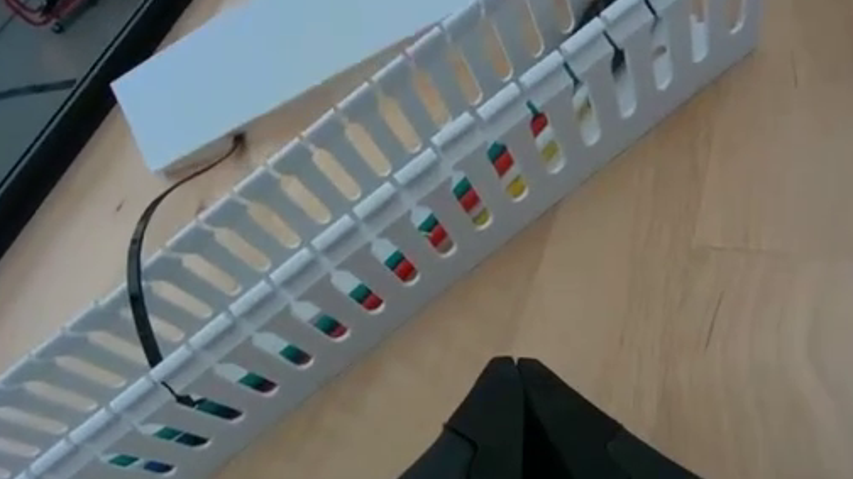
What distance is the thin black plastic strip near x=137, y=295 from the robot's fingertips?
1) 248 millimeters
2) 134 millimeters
2) 134 millimeters
